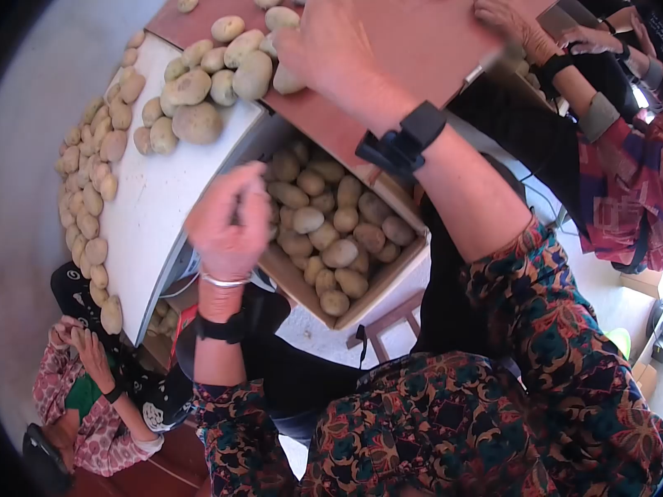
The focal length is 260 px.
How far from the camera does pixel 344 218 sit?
538 mm

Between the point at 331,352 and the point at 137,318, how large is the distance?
1.931ft

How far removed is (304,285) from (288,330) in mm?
302

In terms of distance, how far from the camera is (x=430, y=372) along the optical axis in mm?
234

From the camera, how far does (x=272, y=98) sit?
0.30m

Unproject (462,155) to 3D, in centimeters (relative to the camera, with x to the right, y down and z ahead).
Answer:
(9.3, -6.8, 15.8)

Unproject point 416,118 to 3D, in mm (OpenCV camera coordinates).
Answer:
(56, -88, 147)

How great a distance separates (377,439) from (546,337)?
172mm

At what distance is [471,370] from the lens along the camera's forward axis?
212 mm

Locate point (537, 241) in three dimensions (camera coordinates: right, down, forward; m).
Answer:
(0.167, -0.007, 0.157)

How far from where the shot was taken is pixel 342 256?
50.3cm

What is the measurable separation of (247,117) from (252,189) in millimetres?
180

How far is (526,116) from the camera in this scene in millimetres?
367

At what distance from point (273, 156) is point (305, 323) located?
0.51m

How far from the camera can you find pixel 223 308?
0.829ft

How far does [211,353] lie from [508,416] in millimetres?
298

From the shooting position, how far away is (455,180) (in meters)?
0.16

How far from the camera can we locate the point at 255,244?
22.9 cm
